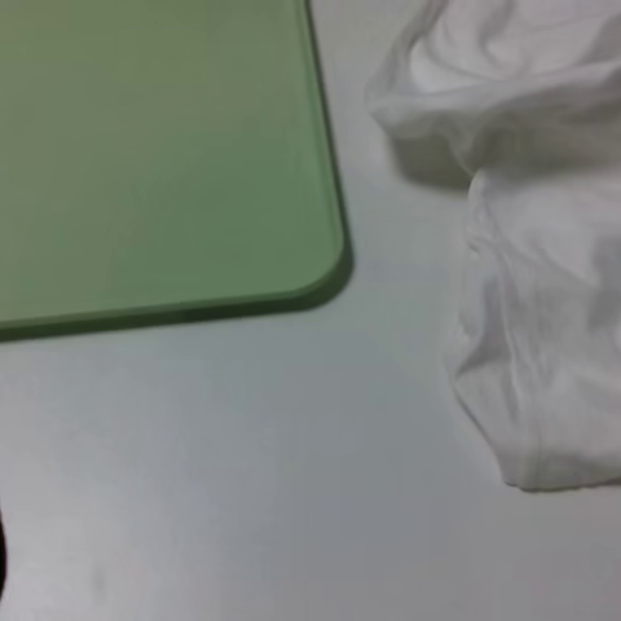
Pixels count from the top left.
What direction, left or right, puts the gripper in line with the tray at (104,155)?

left

distance camera the tray at (104,155)

roughly 0.455 m

